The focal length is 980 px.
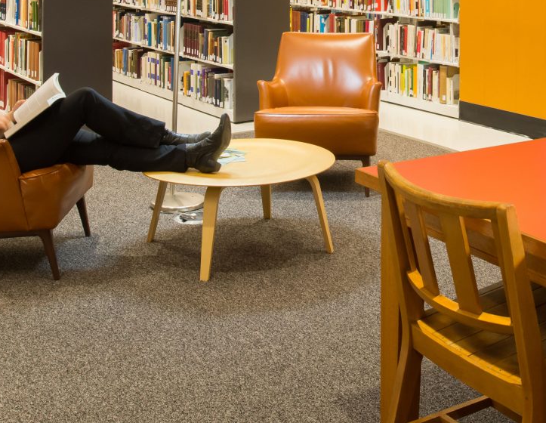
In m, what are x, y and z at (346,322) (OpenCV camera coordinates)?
(0.27, 0.40, 3.58)

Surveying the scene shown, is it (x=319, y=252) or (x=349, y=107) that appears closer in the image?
(x=319, y=252)

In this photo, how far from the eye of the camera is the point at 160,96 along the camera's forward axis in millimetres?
8647

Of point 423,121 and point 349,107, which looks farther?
point 423,121

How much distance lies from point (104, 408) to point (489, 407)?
113cm

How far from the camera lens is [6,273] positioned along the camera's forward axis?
4278 millimetres

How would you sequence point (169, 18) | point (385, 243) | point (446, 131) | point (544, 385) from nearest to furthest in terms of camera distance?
point (544, 385)
point (385, 243)
point (446, 131)
point (169, 18)

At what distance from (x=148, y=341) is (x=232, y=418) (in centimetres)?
69

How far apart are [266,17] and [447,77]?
1.50 m

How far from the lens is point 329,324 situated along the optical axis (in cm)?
358

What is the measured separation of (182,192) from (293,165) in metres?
1.14

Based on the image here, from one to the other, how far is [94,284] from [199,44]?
4.39m

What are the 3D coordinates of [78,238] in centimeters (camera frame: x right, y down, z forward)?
(-88, 11, 471)

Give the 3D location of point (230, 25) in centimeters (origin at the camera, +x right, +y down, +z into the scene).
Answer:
(-33, -147, 776)

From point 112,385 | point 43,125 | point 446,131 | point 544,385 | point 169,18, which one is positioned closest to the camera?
point 544,385

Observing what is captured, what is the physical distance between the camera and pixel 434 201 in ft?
6.42

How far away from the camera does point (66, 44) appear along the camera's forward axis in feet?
21.5

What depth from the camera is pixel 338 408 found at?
2936mm

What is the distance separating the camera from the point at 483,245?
2.22 meters

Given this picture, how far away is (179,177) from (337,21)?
481 centimetres

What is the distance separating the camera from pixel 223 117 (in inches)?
166

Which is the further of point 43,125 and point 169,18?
point 169,18

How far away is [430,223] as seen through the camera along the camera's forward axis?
227 centimetres
